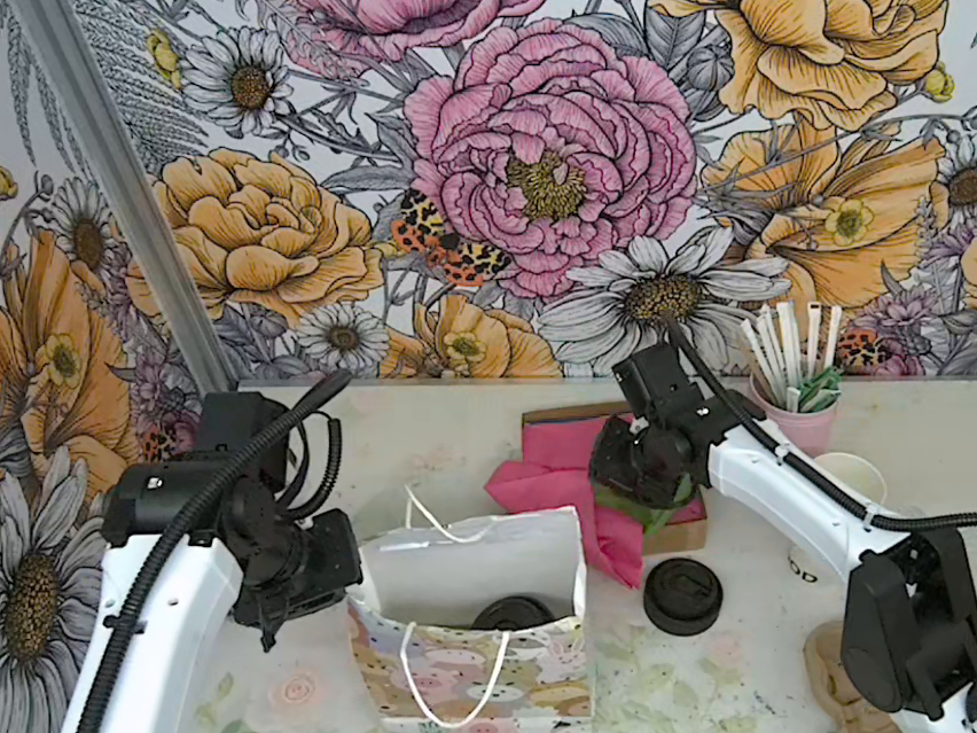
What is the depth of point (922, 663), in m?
0.63
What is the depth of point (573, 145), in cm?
99.9
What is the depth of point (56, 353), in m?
0.90
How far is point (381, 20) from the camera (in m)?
0.89
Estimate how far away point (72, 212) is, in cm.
92.6
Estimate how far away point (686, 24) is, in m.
0.90
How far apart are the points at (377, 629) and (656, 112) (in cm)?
63.7
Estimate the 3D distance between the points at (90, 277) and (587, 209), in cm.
56.5
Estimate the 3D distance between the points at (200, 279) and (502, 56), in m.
0.51
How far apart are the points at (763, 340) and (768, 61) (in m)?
0.30
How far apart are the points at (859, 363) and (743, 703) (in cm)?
56.5
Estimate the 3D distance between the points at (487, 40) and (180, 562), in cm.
66.4
